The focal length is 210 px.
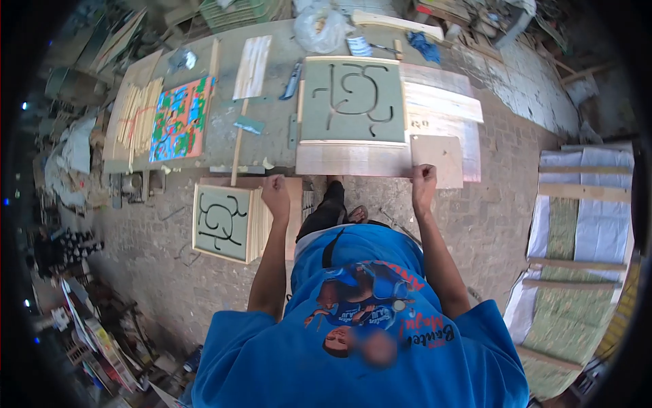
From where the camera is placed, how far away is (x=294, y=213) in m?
0.952

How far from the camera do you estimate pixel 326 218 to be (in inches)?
24.33

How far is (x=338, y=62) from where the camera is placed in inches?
21.20

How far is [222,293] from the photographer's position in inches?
53.15

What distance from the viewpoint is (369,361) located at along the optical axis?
6.29 inches

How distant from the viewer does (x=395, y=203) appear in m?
1.321

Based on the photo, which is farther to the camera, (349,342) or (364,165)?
(364,165)

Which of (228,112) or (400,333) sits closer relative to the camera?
(400,333)

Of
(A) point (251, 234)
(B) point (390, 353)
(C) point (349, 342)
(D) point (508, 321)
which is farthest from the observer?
(D) point (508, 321)

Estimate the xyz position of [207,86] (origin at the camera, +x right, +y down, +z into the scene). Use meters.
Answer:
(-0.413, -0.393, 0.532)

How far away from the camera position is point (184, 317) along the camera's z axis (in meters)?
1.418

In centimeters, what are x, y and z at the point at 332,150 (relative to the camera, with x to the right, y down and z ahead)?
(0.4, -14.9, 58.0)

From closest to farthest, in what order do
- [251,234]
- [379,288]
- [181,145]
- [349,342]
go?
[349,342]
[379,288]
[181,145]
[251,234]

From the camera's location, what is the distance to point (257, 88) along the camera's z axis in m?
0.558

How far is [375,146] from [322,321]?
1.546 ft

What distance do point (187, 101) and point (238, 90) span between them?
8.02 inches

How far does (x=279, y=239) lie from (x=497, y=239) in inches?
64.80

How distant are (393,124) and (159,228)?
1.871m

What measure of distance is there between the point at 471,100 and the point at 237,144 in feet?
2.559

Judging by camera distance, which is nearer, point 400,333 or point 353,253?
point 400,333

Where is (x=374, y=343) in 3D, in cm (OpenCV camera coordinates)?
(4.7, 15.0, 18.4)

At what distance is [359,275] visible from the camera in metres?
0.304

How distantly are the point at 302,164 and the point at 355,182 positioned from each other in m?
0.786
